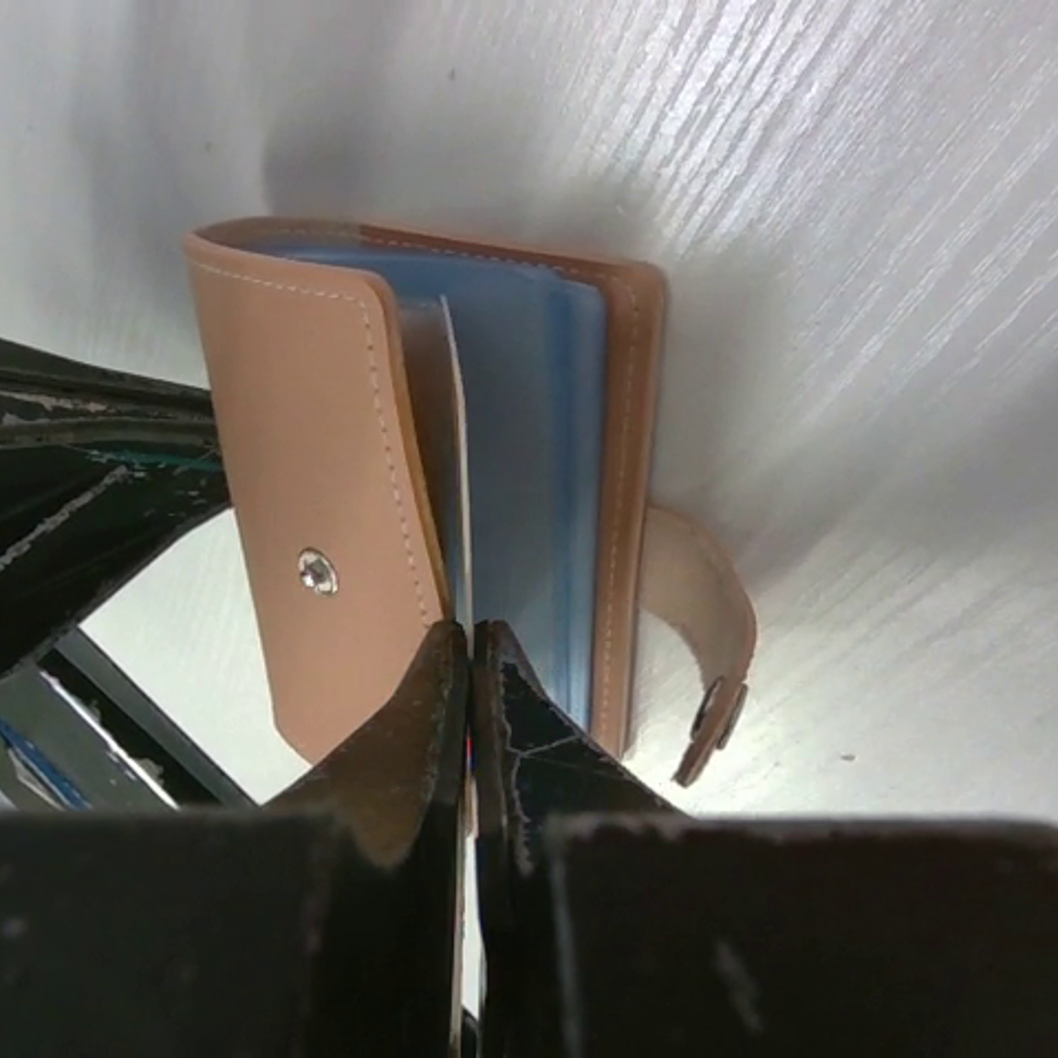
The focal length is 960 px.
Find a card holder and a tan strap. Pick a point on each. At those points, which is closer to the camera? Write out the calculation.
Card holder: pixel (311, 287), depth ~ 13.6 cm
Tan strap: pixel (695, 596), depth ~ 16.3 cm
Comparison: 13.6 < 16.3
Answer: card holder
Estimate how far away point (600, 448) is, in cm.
15.3
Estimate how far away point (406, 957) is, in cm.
4.9
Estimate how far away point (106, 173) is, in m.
0.203
